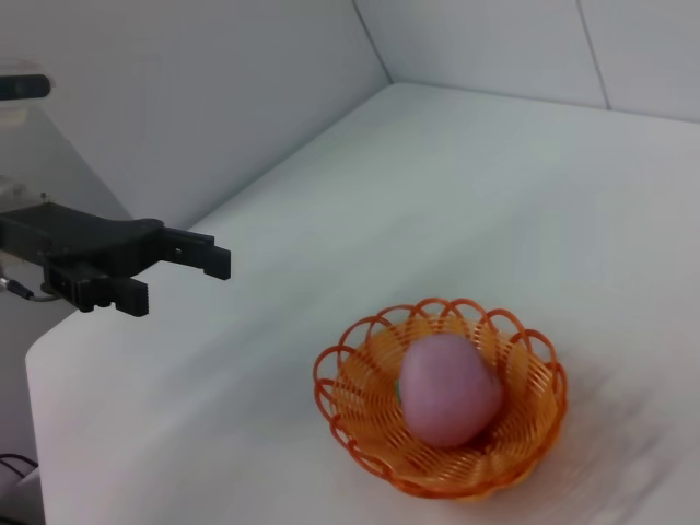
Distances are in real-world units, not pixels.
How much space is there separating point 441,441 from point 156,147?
59.3 centimetres

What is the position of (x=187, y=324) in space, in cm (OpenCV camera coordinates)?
(-19.1, 6.8, 74.7)

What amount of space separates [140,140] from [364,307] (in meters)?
0.41

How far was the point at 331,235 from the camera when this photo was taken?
0.75 metres

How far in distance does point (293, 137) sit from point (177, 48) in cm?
20.0

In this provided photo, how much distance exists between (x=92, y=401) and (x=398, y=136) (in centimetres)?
48.5

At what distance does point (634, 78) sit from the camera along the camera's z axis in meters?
0.60

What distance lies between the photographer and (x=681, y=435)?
391 mm

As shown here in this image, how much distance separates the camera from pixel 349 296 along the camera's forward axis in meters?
0.64

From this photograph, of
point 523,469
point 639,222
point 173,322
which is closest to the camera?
point 523,469

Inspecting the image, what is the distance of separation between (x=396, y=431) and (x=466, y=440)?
5.6cm

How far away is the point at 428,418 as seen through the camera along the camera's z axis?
16.45 inches

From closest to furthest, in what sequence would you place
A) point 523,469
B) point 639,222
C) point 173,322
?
point 523,469
point 639,222
point 173,322

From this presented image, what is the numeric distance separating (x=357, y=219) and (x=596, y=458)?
0.41 m

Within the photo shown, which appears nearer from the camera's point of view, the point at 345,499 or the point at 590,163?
the point at 345,499

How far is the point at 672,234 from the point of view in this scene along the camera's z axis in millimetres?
520

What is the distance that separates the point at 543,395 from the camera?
42.5 centimetres

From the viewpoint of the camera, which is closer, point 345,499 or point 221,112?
point 345,499

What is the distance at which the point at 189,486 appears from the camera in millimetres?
554

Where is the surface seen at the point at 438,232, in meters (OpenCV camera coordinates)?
(0.080, -0.032, 0.659)

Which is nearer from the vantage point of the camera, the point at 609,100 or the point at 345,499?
the point at 345,499

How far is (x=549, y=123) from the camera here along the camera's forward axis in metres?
0.72

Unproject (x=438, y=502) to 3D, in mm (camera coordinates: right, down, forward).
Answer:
(52, 153, 427)
